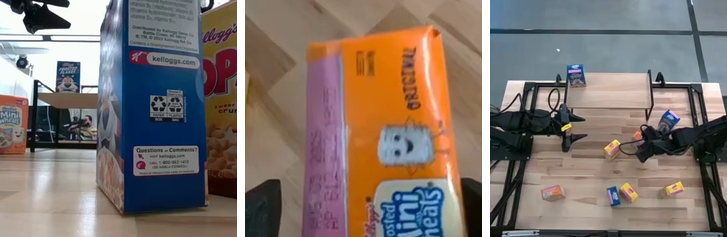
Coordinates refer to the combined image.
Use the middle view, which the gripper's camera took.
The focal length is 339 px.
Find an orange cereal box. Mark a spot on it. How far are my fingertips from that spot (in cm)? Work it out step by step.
Where the fingertips would meet: at (373, 191), depth: about 10.9 cm
Orange cereal box: at (381, 164), depth: about 8.6 cm
Forward = object depth - fingertip depth = 8.6 - 10.9 = -2.3 cm
Right of the fingertips: about 0.0 cm
Down from the fingertips: about -1.1 cm
Total distance = sqrt(forward^2 + right^2 + down^2) = sqrt((-2.3)^2 + 0.0^2 + (-1.1)^2) = 2.5 cm
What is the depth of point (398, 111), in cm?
8.9
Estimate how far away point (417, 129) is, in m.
0.087
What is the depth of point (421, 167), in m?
0.085
